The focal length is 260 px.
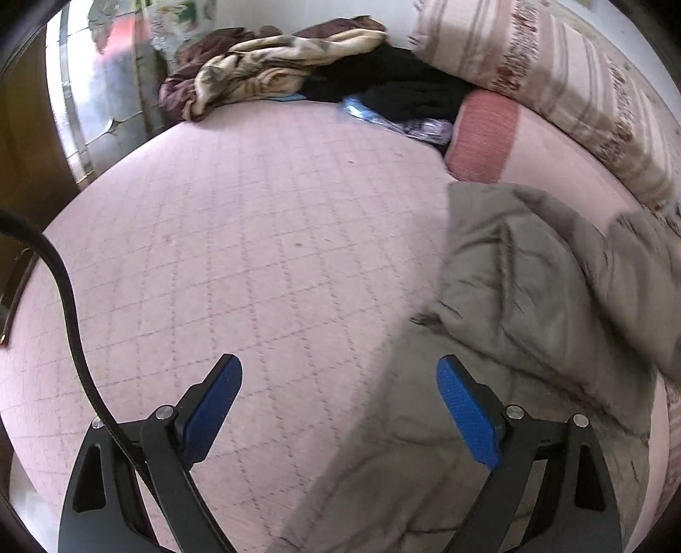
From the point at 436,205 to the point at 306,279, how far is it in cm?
23.4

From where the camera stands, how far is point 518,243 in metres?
0.200

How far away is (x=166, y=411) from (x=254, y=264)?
0.184 metres

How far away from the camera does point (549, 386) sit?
175 millimetres

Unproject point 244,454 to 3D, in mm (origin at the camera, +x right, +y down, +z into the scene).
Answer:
(-64, 116, 142)

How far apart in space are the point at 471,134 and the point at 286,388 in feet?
1.765

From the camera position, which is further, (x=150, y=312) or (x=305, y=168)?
(x=305, y=168)

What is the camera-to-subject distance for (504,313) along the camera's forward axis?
0.183 metres

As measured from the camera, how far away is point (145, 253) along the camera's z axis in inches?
8.69

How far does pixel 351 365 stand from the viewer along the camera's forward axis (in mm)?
197

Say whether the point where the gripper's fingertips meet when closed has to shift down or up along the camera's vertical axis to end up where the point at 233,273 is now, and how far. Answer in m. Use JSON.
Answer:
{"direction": "up", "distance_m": 0.045}

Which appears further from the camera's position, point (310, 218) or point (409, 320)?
point (310, 218)

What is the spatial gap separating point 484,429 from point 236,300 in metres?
0.202

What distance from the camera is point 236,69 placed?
382 millimetres

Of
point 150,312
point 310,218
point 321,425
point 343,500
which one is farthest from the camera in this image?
point 310,218

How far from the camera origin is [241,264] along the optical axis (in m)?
0.234

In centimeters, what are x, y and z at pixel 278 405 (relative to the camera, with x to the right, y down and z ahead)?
(-4.3, 8.7, 16.9)

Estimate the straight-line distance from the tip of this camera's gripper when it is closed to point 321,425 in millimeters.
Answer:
75

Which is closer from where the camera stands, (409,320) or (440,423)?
(440,423)

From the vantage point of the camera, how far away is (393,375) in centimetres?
16.8

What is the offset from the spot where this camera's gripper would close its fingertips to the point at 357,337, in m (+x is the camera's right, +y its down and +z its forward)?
(0.015, 0.009, 0.081)

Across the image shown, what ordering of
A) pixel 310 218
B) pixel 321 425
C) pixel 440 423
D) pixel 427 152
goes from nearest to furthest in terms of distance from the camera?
pixel 440 423, pixel 321 425, pixel 310 218, pixel 427 152

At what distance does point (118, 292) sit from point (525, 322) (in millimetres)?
373

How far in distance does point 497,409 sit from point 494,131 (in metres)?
0.524

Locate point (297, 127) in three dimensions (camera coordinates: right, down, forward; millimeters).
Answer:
(-75, -281, 406)

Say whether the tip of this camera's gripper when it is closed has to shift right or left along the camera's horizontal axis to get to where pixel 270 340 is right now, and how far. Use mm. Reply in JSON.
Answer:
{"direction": "left", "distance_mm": 54}

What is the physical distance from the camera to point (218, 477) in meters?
0.127
